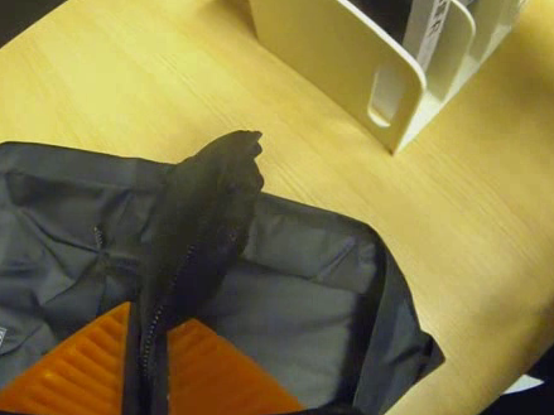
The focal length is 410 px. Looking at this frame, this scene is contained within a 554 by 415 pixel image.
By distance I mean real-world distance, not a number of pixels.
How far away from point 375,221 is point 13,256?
1.155ft

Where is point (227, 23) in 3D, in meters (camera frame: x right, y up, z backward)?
(-0.050, 0.265, -0.468)

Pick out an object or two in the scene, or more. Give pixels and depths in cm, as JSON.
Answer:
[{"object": "wooden desk", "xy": [136, 56], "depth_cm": 45.9}, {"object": "cream bookshelf", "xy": [326, 37], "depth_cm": 34.0}, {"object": "black schoolbag", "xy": [35, 264], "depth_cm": 32.3}]

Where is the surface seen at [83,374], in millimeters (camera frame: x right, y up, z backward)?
(-47, -53, -92)

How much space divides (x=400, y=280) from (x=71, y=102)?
1.458 feet

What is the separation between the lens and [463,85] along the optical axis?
437 millimetres

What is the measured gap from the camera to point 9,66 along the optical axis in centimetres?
46.4

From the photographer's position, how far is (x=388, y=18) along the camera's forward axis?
30.2 centimetres

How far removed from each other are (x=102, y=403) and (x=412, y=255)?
1.165 feet

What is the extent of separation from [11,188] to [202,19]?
13.48 inches

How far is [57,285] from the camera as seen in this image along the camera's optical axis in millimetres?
326

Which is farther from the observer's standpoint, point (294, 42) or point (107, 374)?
point (294, 42)

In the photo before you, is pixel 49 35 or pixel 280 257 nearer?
pixel 280 257

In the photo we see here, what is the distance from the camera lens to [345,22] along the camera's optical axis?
0.972 feet

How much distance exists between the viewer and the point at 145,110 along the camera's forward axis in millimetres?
439

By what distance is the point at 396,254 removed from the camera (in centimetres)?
39.3

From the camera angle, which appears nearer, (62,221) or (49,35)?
(62,221)

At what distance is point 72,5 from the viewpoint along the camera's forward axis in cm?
48.6
